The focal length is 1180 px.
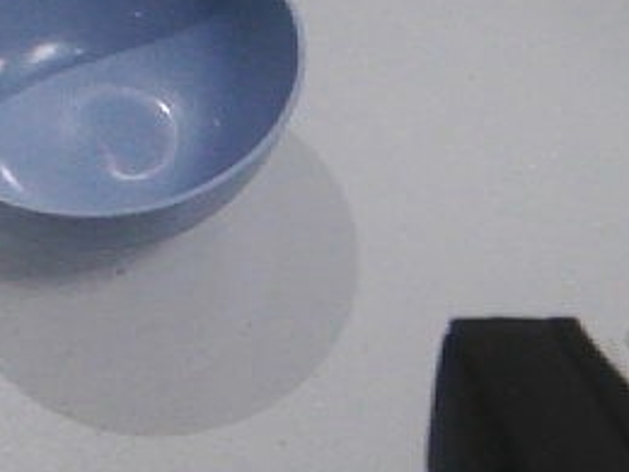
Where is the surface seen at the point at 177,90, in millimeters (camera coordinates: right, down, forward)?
(-48, -52, 422)

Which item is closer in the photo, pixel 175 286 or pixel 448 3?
pixel 175 286

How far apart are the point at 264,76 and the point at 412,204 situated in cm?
6.8

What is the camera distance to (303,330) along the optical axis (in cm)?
38.4

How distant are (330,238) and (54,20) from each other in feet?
0.414

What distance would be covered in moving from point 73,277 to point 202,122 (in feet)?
0.235

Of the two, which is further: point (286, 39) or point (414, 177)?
point (414, 177)

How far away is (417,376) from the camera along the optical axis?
379mm

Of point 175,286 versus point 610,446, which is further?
point 175,286

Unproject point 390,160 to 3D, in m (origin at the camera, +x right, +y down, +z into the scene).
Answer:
(0.026, -0.026, 0.423)

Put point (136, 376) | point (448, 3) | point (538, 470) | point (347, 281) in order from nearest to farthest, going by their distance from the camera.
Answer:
point (538, 470) < point (136, 376) < point (347, 281) < point (448, 3)

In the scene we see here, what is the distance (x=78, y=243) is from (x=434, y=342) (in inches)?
4.54

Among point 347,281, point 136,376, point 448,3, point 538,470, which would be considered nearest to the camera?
point 538,470

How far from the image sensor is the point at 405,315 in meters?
0.390

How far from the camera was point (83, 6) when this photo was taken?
16.48 inches

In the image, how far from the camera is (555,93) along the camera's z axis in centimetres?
44.7

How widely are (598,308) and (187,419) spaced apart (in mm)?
135

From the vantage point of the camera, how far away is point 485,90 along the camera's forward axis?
445mm

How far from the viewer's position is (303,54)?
37.0cm

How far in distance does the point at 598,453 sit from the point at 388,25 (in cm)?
37.8

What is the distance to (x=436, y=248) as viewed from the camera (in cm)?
40.5

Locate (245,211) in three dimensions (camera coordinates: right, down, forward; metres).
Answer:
(-0.023, -0.008, 0.406)

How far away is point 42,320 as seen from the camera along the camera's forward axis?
0.375 metres
